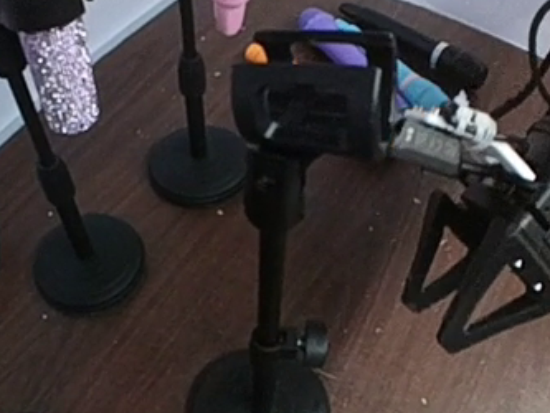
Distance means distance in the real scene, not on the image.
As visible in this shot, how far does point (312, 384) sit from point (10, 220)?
0.356 m

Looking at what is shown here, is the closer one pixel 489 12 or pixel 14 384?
pixel 14 384

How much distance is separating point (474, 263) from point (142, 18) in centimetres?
66.5

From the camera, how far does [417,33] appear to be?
730 millimetres

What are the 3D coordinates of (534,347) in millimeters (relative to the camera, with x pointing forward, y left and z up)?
(478, -248, -125)

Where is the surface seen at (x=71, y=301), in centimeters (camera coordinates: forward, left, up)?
(47.1, 18.2, -8.3)

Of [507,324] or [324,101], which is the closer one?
[324,101]

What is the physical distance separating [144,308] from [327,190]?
22.5cm

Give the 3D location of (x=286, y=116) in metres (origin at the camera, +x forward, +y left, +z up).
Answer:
(0.168, -0.004, 0.027)

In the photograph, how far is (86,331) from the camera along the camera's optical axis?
0.469m

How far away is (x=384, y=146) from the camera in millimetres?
168

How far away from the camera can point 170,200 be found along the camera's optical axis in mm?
564

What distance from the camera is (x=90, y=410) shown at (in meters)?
0.422

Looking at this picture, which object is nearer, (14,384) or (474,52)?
(14,384)

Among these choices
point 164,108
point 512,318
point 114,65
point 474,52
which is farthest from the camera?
point 474,52

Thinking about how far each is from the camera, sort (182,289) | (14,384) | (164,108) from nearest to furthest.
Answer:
(14,384) < (182,289) < (164,108)

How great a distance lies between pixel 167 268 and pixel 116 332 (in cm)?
8.0

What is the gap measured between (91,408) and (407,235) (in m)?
0.342

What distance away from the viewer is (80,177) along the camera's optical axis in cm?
58.3

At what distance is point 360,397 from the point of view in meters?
0.442

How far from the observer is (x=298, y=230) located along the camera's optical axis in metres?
0.548

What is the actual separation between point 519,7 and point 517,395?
0.624 metres

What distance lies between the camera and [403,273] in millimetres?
522
